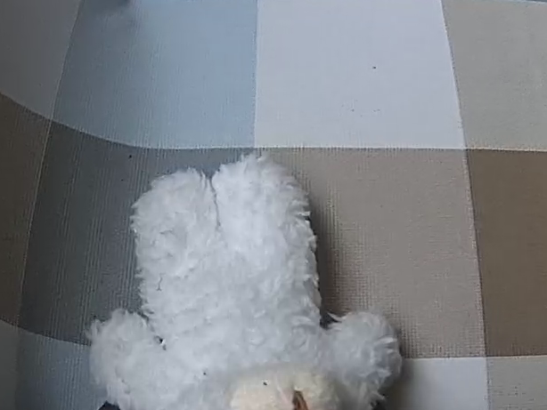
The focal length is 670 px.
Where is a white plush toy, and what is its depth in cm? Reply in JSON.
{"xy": [248, 402], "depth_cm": 11.4}
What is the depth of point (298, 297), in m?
0.137
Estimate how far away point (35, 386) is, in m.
0.151
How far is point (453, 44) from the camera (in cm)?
19.5
